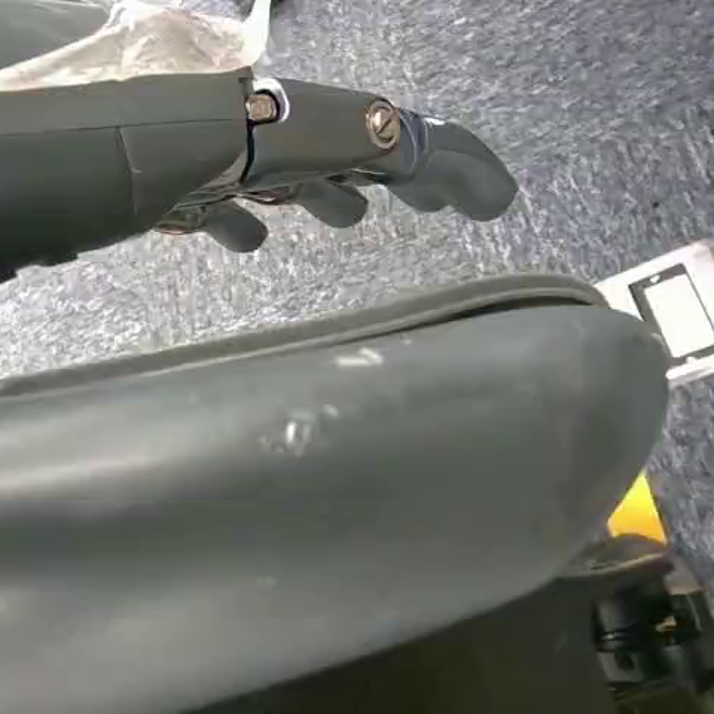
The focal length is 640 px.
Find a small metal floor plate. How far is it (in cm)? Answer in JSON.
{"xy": [677, 290], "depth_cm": 62.0}
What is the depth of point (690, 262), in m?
0.622
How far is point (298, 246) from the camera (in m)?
0.845
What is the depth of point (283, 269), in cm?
84.6
